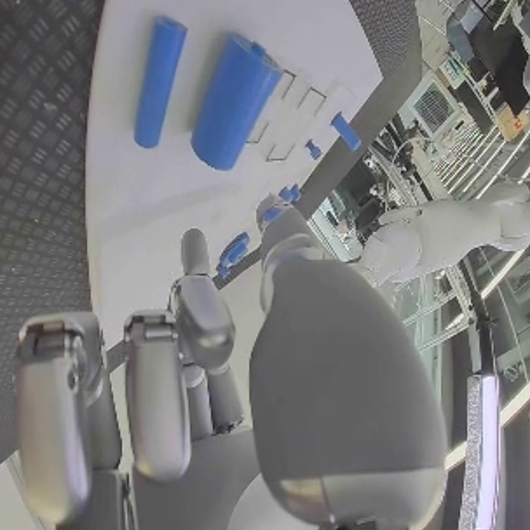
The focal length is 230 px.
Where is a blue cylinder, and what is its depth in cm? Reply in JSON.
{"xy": [243, 79], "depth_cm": 10.0}
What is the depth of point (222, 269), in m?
0.42
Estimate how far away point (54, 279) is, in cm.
13.6
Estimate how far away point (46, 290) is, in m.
0.13
